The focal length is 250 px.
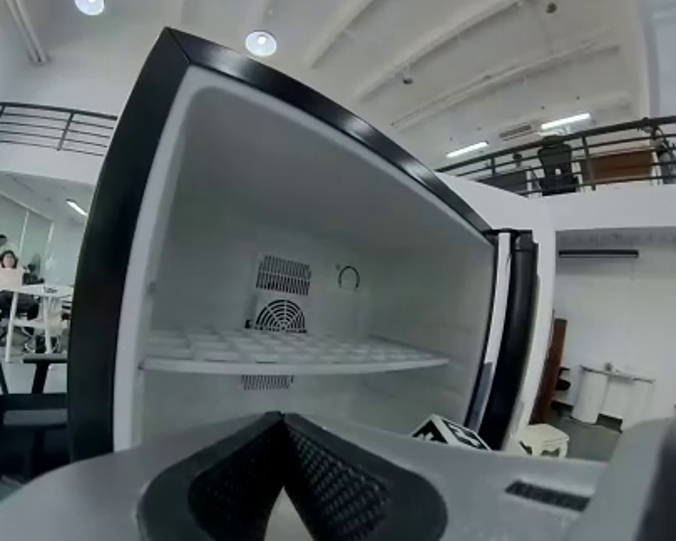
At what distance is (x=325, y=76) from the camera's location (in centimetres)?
298.0

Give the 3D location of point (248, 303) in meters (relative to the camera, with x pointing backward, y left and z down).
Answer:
(-0.320, 0.119, 0.044)

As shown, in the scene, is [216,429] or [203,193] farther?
[203,193]

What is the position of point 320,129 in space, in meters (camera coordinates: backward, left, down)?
(-0.146, 0.008, -0.086)

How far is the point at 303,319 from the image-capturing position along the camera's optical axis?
37.2cm

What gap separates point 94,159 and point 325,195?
9.773ft

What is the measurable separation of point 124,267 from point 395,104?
13.552ft

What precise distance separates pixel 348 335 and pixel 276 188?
296 millimetres

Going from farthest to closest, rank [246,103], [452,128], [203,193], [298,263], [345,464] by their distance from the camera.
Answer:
[452,128], [298,263], [203,193], [246,103], [345,464]

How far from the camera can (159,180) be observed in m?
0.090

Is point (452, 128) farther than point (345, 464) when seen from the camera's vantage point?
Yes

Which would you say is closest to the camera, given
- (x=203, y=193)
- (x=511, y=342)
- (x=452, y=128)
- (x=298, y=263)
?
(x=203, y=193)

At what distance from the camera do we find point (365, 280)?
1.514 feet

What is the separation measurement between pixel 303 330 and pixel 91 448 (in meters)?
0.313

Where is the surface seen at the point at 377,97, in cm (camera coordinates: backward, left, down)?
(-325.0, -61.7, -239.6)

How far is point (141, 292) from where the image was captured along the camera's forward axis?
0.277 feet

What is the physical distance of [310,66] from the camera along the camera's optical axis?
9.230ft

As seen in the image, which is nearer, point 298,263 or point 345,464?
point 345,464

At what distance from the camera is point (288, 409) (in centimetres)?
36.5

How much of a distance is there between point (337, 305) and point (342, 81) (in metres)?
3.705

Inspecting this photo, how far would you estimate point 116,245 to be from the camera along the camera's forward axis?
0.256 feet

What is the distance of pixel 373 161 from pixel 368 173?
0.045 feet

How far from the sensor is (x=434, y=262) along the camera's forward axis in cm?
37.8
